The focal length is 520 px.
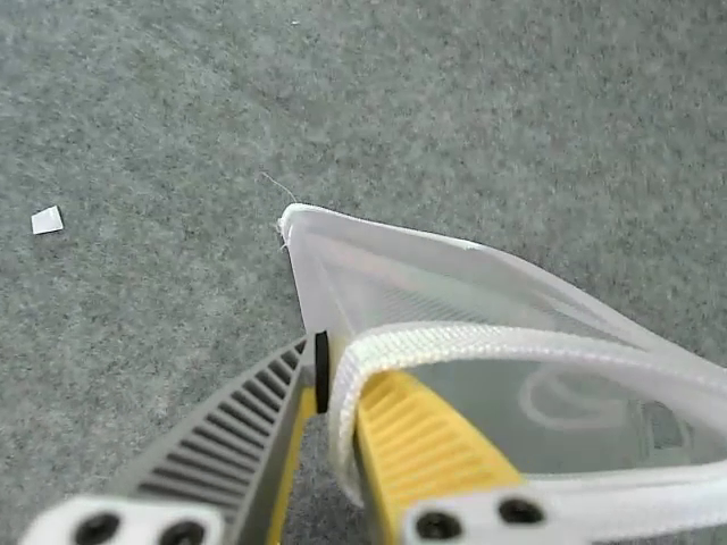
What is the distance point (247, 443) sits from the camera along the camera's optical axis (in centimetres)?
9.5

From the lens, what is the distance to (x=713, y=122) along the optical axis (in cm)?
37.2

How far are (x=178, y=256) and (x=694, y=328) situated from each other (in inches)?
13.12

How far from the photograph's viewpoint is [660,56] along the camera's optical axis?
371 millimetres

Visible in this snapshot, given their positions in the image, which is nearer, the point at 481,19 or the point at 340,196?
the point at 340,196

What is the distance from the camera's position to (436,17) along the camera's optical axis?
0.340 metres

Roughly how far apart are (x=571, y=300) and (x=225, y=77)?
25.3 cm

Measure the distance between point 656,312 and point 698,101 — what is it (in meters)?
0.160

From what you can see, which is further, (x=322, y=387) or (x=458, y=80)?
(x=458, y=80)

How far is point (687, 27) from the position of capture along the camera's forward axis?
38.0 centimetres

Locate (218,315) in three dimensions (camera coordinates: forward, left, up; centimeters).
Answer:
(28.8, 7.4, -2.6)

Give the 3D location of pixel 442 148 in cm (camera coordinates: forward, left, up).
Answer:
(32.8, -5.8, 7.6)

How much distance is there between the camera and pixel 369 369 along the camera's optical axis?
0.371 feet

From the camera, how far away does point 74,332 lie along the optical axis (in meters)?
0.273

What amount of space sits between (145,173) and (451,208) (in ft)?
0.595

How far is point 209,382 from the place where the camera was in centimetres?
28.3

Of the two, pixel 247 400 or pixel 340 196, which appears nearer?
pixel 247 400
